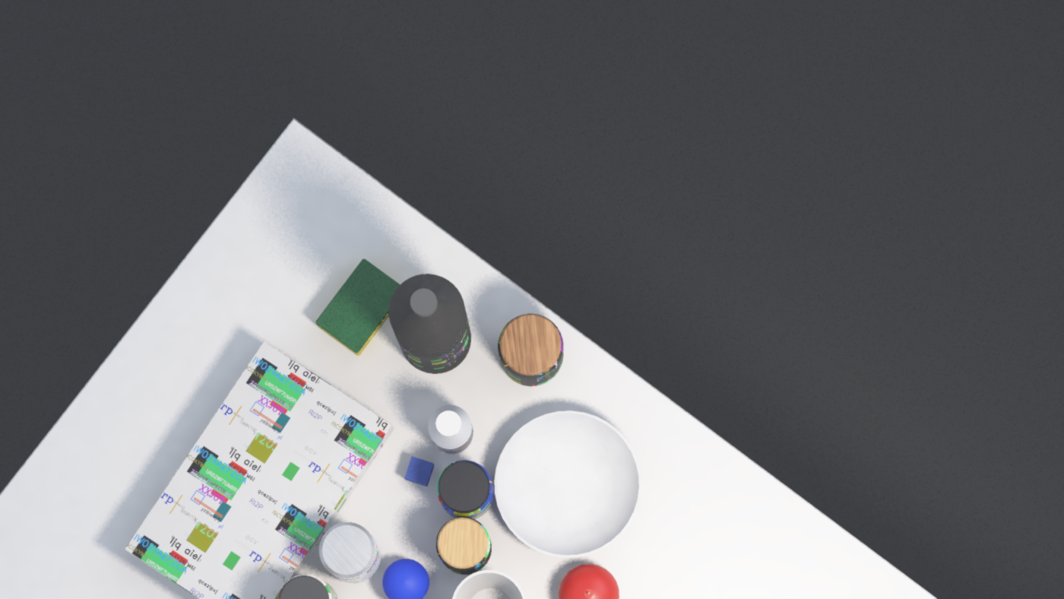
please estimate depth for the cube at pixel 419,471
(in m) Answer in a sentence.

The depth of the cube at pixel 419,471 is 3.58 m.

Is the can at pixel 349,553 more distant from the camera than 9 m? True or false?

false

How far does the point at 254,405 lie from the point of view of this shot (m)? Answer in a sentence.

Relative to the camera, the point at 254,405 sits at a depth of 3.57 m.

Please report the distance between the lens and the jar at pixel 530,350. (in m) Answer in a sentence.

The estimated depth of the jar at pixel 530,350 from the camera is 3.53 m.

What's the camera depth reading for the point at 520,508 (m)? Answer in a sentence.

In camera coordinates, the point at 520,508 has a depth of 3.59 m.

